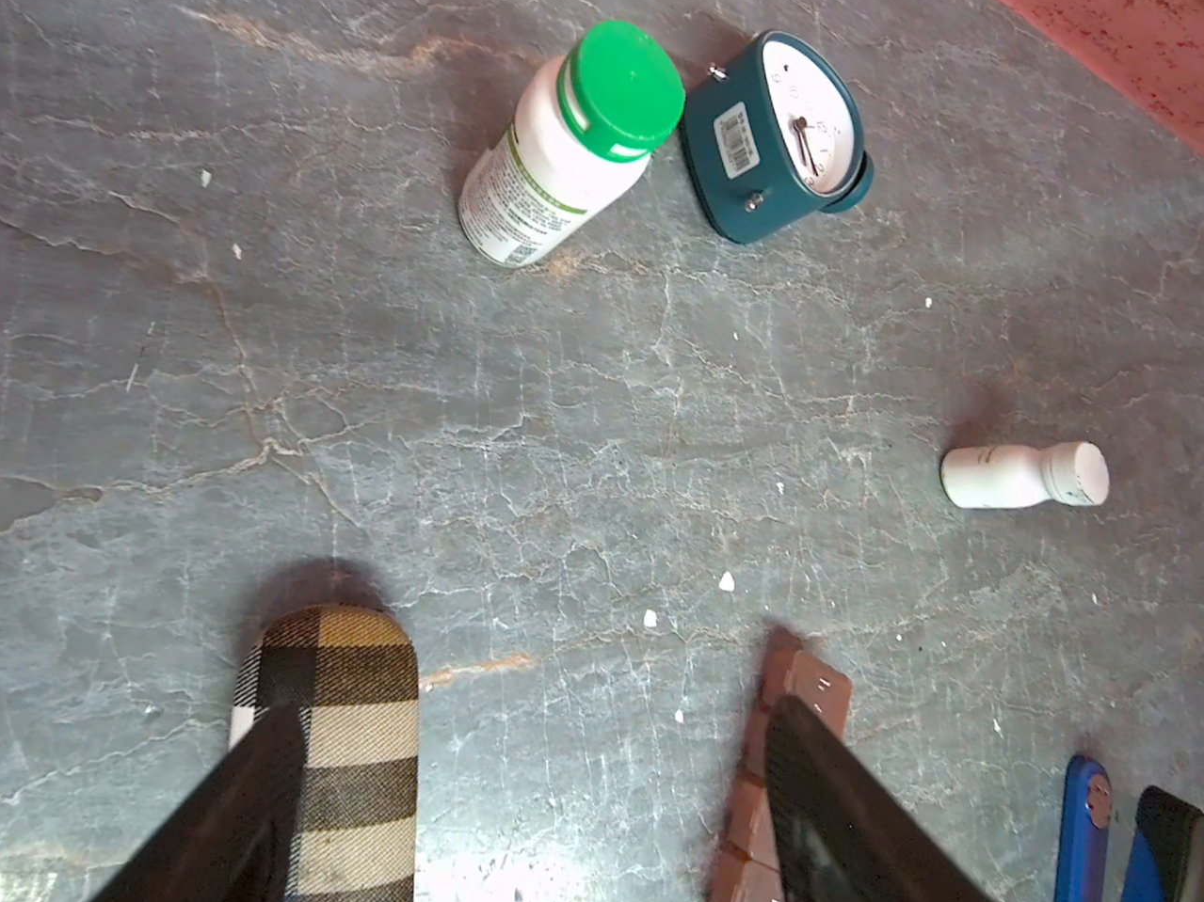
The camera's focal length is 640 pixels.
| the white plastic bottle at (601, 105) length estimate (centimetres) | 10.5 |
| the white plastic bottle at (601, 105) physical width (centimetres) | 4.6 |
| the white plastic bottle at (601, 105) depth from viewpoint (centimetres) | 20.1 |
